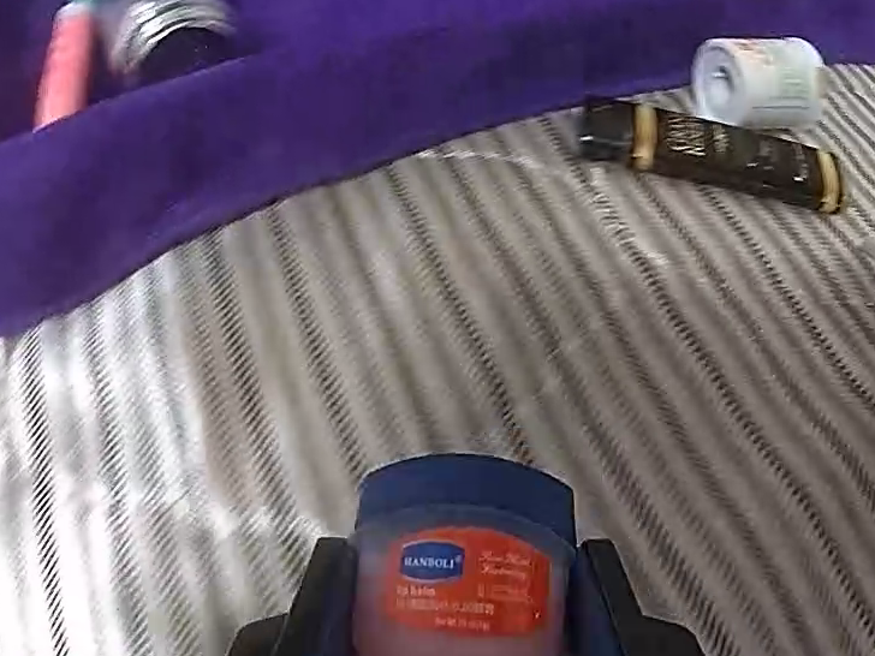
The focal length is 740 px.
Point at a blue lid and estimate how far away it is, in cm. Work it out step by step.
Pixel: (518, 490)
Endpoints: (361, 486), (572, 504)
Size in pixels = √((572 - 361)² + (504 - 486)²) = 212 px
Real size ≈ 3.5 cm
Distance from the camera = focal length × real size / size in pixels = 740 × 3.5 / 212 = 12.2 cm
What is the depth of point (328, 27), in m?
0.214
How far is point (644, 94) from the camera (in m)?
0.213
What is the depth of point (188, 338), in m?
0.152
